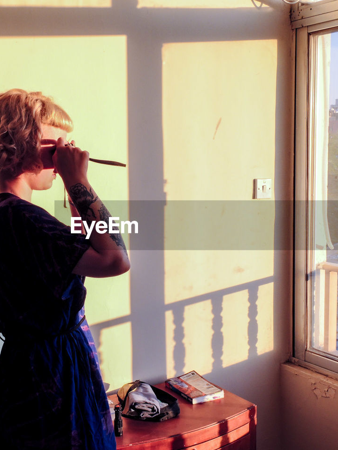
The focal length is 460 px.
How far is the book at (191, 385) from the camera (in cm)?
190.1
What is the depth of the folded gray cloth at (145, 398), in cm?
169.9
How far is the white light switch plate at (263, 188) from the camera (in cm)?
223.2
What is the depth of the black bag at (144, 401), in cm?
172.5
